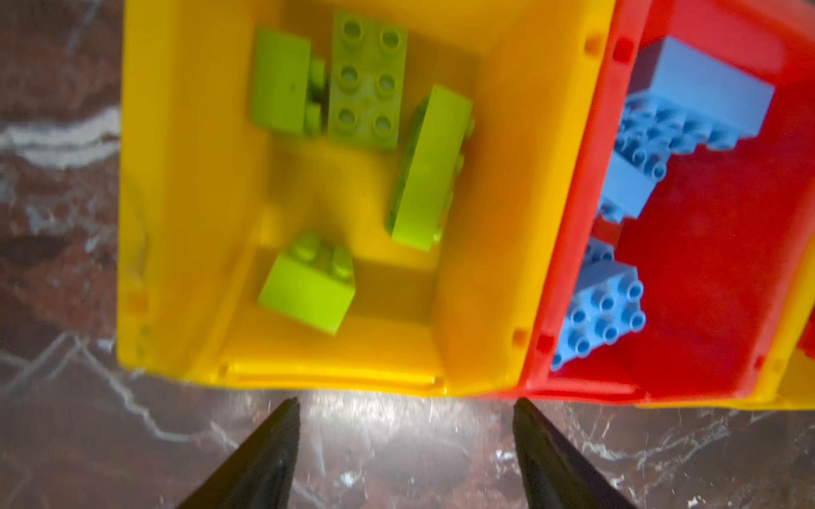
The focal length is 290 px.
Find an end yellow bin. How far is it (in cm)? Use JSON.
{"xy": [225, 186], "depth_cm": 10.3}
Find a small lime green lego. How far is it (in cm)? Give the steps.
Pixel: (310, 289)
Opposite edges: (274, 263), (352, 299)
Apparent span = sqrt((352 - 274)^2 + (299 - 263)^2) = 86 px
True span: about 3.1 cm
Distance = focal length * true span / apparent span = 290 * 3.1 / 86 = 10.5 cm
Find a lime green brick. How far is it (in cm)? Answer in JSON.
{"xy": [290, 75], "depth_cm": 11.2}
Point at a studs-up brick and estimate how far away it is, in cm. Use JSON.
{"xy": [604, 315], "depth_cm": 14.5}
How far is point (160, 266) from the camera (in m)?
0.074
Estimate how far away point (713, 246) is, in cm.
14.3
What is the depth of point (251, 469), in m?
0.066
